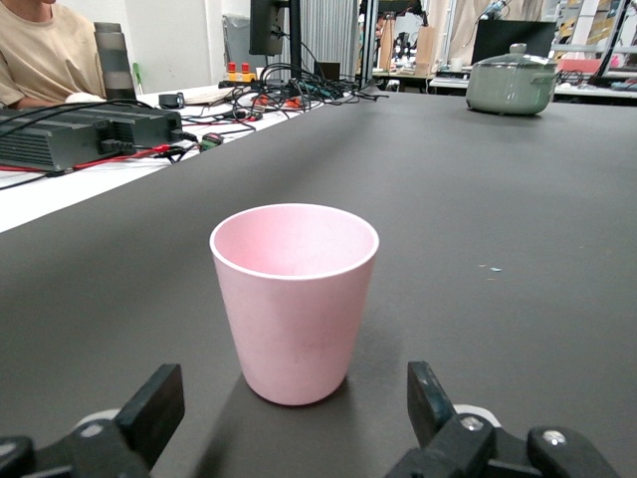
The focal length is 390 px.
Input: Hey, is the hand aimed at the pink cup near (295, 263) to within about 3 cm? Yes or no?
Output: no
Input: Distance of the pink cup near (295, 263) from the lens? A rough figure will do.
Output: It's about 21 cm away.
